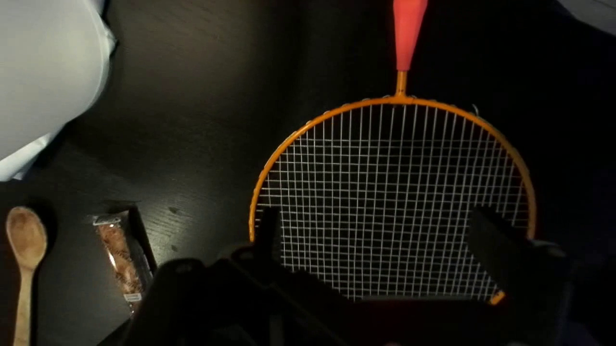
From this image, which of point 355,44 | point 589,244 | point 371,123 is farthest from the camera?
point 589,244

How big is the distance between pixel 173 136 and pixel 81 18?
0.124 metres

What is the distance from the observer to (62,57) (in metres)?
0.283

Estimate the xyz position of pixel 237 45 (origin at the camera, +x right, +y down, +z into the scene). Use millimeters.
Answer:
(-67, -119, 323)

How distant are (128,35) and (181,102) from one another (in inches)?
2.90

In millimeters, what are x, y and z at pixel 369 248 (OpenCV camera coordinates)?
(65, 80, 387)

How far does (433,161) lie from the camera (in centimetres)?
34.6

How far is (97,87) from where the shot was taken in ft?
1.099

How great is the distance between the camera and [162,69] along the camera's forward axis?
336 millimetres

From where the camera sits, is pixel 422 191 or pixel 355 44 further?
pixel 422 191

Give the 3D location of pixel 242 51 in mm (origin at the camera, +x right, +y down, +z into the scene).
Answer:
(-63, -114, 325)

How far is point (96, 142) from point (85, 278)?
18.5cm

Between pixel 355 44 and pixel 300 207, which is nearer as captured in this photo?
pixel 355 44

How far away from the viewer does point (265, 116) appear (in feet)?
1.133

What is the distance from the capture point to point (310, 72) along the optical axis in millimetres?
327

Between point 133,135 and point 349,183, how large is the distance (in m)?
0.227

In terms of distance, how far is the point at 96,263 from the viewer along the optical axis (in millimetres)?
430

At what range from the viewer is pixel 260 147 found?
0.358 meters

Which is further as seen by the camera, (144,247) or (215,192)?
(144,247)

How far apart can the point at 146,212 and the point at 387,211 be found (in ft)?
0.874

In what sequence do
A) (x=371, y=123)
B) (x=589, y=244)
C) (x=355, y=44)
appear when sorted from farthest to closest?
(x=589, y=244)
(x=371, y=123)
(x=355, y=44)

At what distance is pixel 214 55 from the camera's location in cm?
32.8

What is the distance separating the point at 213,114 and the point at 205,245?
155 millimetres
